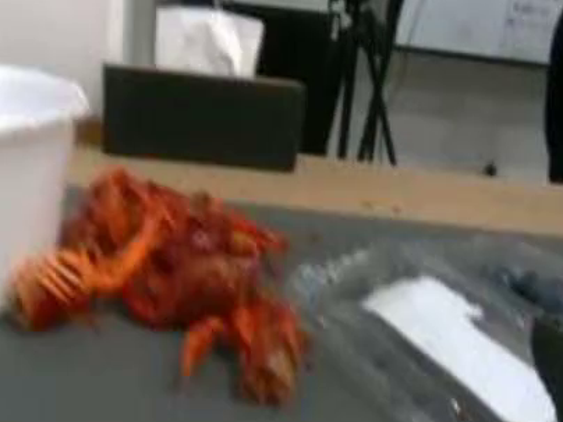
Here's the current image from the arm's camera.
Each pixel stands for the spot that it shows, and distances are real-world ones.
Pixel column 328, row 128 and pixel column 526, row 139 are one hundred four centimetres apart.
Pixel column 328, row 128 has a depth from the camera of two hundred forty-seven centimetres.
The distance from the camera to pixel column 110, row 141 is seventy-seven centimetres.
From the lens, pixel column 526, row 139 is about three hundred five centimetres away.
Of pixel column 11, row 237 and pixel column 319, row 21, the camera is closer to pixel column 11, row 237.
The Euclidean distance from pixel column 11, row 237 to pixel column 119, row 272 measures seven centimetres.
Pixel column 119, row 272 has a depth from the camera of forty centimetres.
Pixel column 283, row 375 has a depth from the camera of thirty-four centimetres.
